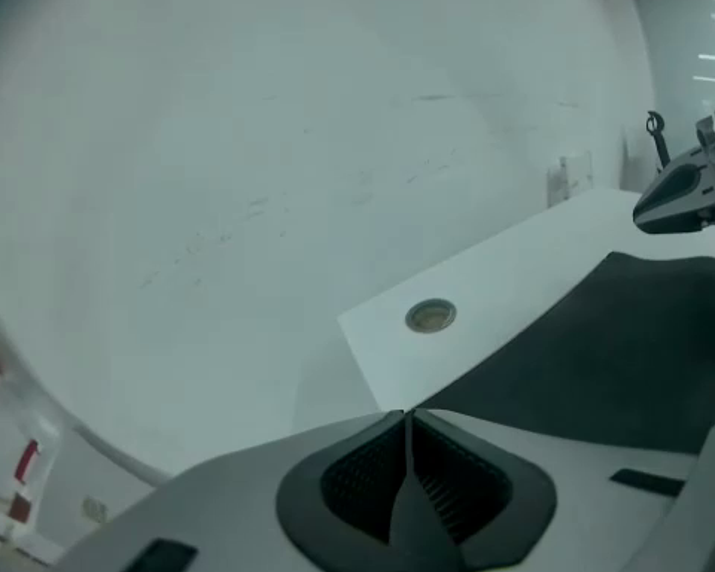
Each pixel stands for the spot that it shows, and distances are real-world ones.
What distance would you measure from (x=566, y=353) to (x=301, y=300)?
42.6 cm

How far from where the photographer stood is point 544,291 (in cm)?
22.3

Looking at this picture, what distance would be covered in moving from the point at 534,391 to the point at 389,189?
1.408 ft

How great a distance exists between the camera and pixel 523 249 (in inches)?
12.54

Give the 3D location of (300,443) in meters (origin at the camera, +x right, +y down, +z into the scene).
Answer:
(-0.024, 0.058, 0.074)

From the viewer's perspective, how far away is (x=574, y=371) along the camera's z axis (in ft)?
0.417

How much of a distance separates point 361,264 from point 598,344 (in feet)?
1.350

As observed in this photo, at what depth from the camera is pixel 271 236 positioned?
39.8cm

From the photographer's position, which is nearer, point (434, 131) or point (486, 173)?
point (434, 131)

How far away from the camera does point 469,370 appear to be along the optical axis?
0.592 feet

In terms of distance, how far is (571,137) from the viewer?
0.607 meters

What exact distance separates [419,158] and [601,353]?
47.6 centimetres

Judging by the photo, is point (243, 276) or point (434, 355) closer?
point (434, 355)

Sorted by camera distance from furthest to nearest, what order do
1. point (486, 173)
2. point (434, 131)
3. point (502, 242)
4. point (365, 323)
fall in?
point (486, 173) > point (434, 131) > point (502, 242) > point (365, 323)

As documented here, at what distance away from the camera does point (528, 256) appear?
29.6 cm

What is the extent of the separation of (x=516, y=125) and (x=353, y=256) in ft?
2.098

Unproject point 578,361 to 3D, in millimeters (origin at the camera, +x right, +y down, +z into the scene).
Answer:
(191, 64, 131)

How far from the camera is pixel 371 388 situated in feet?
0.715

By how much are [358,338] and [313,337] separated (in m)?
0.209

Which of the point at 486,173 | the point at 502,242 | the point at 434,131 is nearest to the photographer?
the point at 502,242

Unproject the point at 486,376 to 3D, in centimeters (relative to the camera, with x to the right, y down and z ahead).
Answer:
(11.2, 8.0, 16.7)

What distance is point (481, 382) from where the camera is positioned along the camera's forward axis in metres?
0.165
